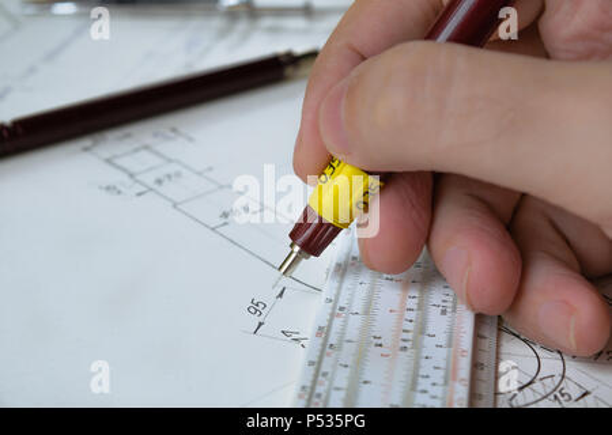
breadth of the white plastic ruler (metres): 0.04
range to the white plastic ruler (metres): 0.21
